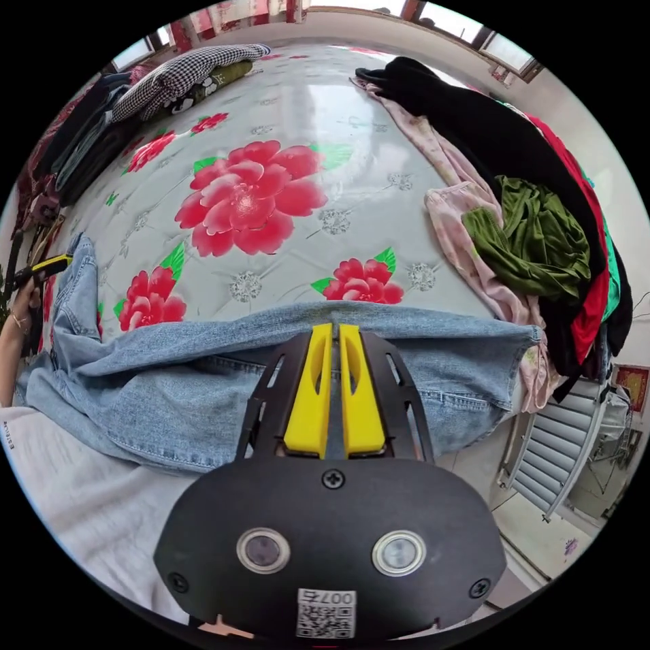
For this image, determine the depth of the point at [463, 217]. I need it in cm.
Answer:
17.6cm.
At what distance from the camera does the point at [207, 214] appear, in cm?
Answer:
17.9cm.
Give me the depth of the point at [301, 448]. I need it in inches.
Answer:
2.3in.
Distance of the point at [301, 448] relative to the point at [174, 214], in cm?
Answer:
28.9cm.
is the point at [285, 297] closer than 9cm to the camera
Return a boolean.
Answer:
False
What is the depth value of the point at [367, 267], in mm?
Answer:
183mm.
